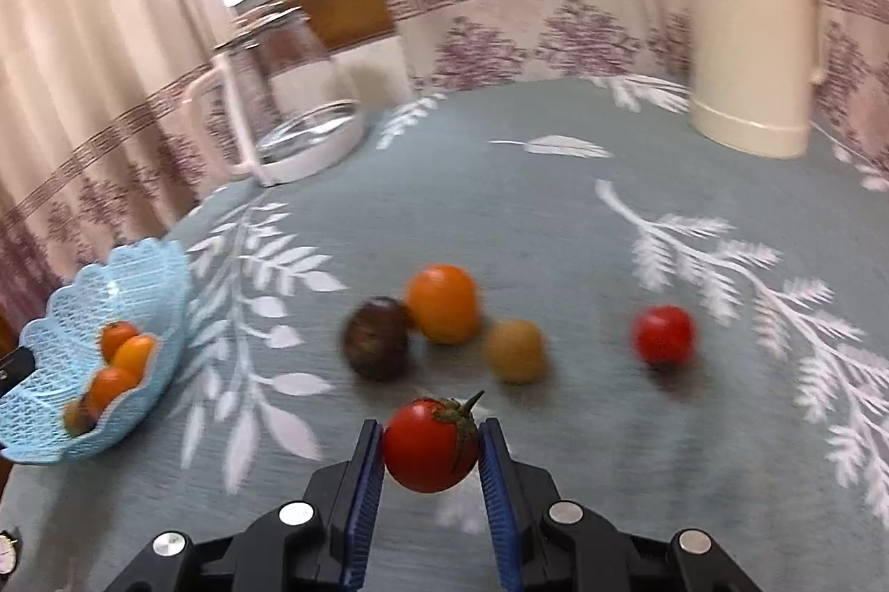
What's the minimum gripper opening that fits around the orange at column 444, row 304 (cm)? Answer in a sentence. Width-wise, the orange at column 444, row 304 comes in at 3.5 cm.
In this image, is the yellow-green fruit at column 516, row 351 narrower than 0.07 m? Yes.
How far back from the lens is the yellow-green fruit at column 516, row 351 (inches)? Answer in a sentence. The range from the camera to the yellow-green fruit at column 516, row 351 is 7.1 in.
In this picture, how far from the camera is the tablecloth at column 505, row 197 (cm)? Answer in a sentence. The distance from the camera to the tablecloth at column 505, row 197 is 29.5 cm.
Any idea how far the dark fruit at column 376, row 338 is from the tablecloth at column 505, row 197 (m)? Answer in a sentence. As the crow flies, the dark fruit at column 376, row 338 to the tablecloth at column 505, row 197 is 0.157 m.
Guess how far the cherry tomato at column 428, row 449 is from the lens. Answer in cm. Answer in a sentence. Along the camera's viewing axis, the cherry tomato at column 428, row 449 is 10.8 cm out.
